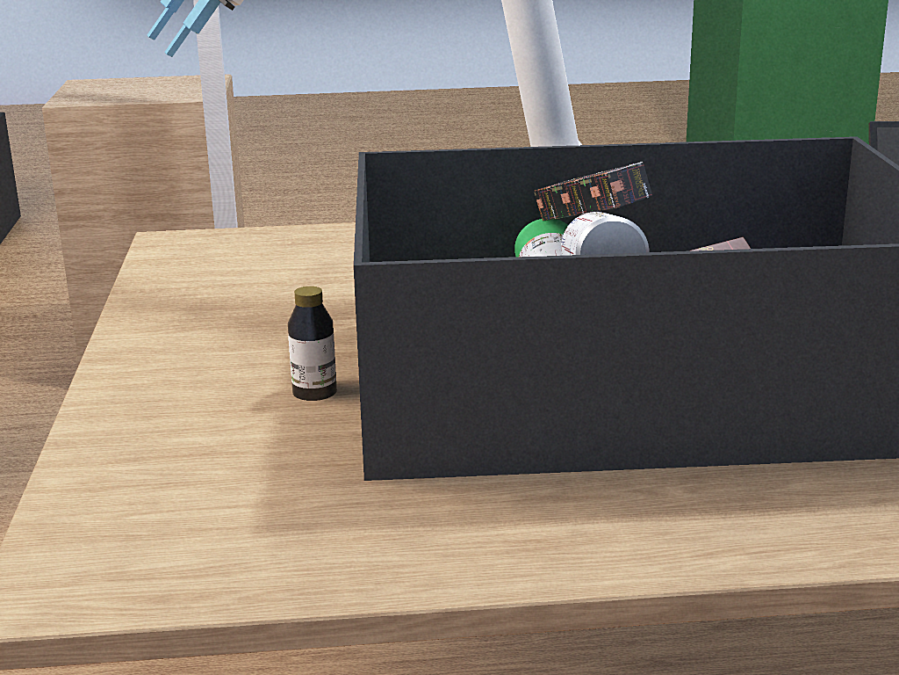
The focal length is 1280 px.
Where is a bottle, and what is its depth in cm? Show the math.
Position in the image: (312, 346)
Edges: (307, 287), (315, 400)
Span in the image = sqrt((315 - 307)^2 + (400 - 287)^2) = 113 px
True span ≈ 12.5 cm
Depth = focal length * true span / span in the image = 1280 * 12.5 / 113 = 141.6 cm
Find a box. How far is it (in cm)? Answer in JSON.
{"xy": [594, 192], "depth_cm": 135.5}
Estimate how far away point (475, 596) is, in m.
1.05
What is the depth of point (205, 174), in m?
2.73
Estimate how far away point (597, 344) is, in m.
1.19
